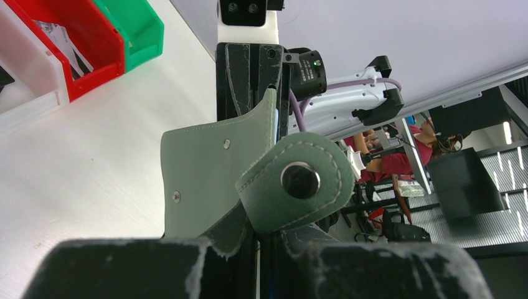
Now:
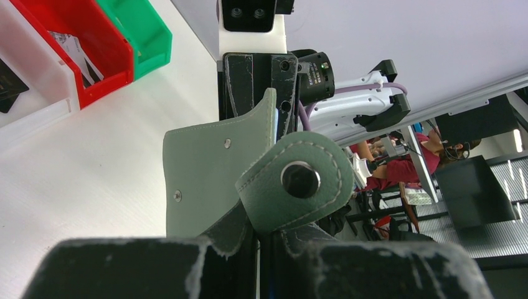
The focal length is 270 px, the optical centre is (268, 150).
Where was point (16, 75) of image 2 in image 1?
[1, 66]
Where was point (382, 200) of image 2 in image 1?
[375, 192]
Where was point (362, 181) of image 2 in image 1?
[356, 174]
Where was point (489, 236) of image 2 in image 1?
[478, 226]
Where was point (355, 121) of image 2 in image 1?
[353, 114]
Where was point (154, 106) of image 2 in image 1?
[147, 99]
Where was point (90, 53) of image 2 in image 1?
[79, 43]
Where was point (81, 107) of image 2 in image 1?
[71, 100]
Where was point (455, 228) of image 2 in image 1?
[446, 219]
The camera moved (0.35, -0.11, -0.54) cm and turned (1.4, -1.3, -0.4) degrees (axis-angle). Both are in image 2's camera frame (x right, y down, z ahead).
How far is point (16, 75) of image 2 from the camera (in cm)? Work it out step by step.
In image 1: (1, 66)
Lens distortion: small
With the camera's turn undone = (1, 66) rotated by (-1.4, 1.3, 0.4) degrees = (15, 73)
Shift in y = 73 - 75 = -2 px, too small to triangulate
Depth ≈ 37.1 cm
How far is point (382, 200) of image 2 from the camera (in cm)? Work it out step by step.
In image 1: (375, 192)
Lens distortion: small
With the camera's turn undone = (375, 192) rotated by (-1.4, 1.3, 0.4) degrees = (382, 200)
Shift in x = 382 - 382 = 0 px, too small to triangulate
Depth ≈ 439.6 cm
